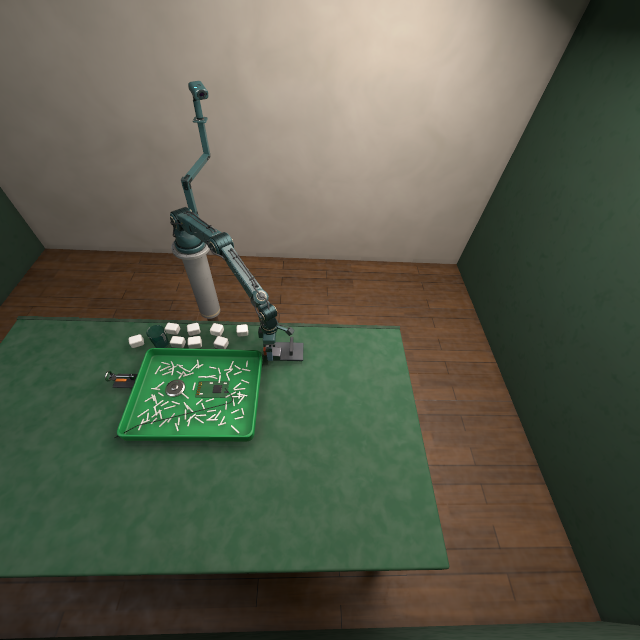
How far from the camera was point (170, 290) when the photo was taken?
2617mm

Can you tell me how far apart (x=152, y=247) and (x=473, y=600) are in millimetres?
3159

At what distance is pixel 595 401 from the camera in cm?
158.3

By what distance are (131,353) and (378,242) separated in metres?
2.10

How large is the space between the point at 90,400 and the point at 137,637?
97.3 centimetres

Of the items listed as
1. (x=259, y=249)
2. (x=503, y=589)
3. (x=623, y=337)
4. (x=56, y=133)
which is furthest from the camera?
(x=259, y=249)

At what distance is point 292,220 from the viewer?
8.697 feet

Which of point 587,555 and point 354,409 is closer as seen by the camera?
point 354,409

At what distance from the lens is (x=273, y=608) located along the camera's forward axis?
4.843 ft

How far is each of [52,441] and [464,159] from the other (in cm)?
270.9

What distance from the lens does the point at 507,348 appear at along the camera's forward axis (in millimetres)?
2263

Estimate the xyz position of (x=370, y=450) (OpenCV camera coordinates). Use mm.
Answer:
(181, 468, 1188)

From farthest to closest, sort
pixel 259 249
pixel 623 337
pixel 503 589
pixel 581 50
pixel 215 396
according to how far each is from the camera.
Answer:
pixel 259 249 → pixel 581 50 → pixel 503 589 → pixel 623 337 → pixel 215 396

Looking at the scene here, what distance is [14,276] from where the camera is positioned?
252.9 cm

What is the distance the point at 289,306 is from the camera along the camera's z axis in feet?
8.51

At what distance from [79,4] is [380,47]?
5.053 feet

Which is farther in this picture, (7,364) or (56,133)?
(56,133)

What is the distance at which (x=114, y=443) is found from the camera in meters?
1.15

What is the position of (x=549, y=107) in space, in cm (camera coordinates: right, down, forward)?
(133.8, -123.9, 193.3)

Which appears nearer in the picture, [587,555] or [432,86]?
[587,555]

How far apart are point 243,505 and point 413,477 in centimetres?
57.3

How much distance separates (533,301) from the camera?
2023 millimetres

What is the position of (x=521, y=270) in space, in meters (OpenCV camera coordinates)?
(1.301, -0.320, 2.141)
